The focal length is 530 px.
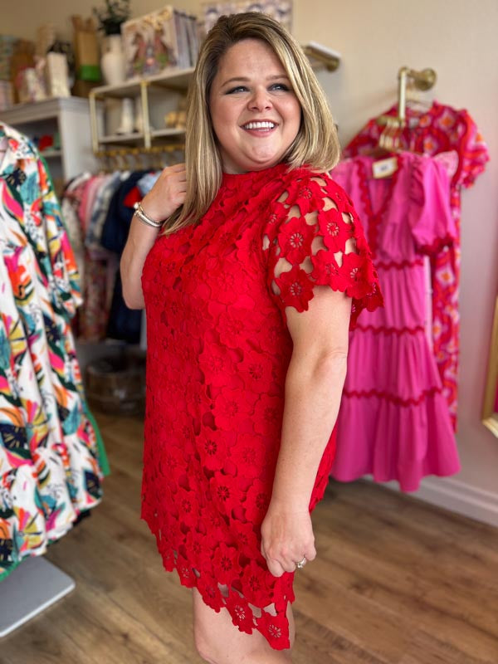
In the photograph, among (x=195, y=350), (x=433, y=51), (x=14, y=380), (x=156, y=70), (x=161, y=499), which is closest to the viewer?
(x=195, y=350)

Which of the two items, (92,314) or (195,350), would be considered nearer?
(195,350)

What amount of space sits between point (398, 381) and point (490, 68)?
1213mm

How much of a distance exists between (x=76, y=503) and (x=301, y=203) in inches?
57.1

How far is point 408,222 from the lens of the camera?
1.97m

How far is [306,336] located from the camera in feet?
2.82

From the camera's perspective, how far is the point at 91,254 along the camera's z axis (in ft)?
10.5

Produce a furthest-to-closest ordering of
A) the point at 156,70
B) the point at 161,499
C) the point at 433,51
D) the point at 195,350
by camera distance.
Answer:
the point at 156,70 > the point at 433,51 > the point at 161,499 > the point at 195,350

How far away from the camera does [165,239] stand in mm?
1109

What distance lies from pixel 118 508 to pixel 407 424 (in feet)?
4.42

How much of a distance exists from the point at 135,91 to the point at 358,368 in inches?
86.4

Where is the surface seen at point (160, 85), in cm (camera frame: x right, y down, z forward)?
(-50, -140, 303)

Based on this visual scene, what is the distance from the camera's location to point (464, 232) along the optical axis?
218 cm

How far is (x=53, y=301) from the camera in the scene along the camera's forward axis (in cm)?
177

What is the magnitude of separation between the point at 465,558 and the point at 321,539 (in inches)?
21.6

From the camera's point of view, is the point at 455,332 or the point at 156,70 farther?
the point at 156,70

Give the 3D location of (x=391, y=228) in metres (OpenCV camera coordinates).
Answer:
(0.54, -0.39, 2.01)

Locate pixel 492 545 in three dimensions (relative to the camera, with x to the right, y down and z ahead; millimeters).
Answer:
(968, 849, 2123)

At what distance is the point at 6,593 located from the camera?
6.24ft

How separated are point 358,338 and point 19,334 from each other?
4.11ft

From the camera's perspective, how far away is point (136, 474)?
2.74 meters

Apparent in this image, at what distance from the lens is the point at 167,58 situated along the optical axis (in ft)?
9.42

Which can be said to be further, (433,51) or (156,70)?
(156,70)
